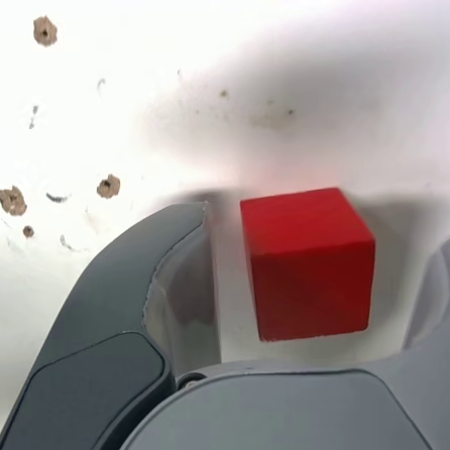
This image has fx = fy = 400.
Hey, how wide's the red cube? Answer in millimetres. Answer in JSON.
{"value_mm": 39}
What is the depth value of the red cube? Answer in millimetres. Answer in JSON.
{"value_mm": 125}
